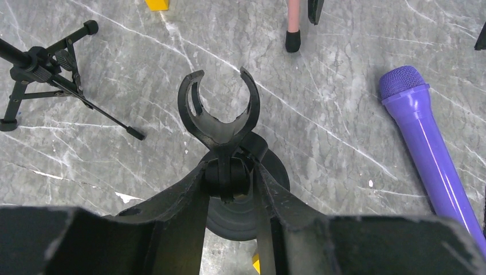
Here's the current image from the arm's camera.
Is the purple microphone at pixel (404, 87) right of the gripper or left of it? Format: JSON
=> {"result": "right"}
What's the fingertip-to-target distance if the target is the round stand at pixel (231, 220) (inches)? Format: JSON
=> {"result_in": 6.1}
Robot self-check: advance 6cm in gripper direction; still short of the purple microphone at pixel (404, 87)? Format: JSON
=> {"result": true}
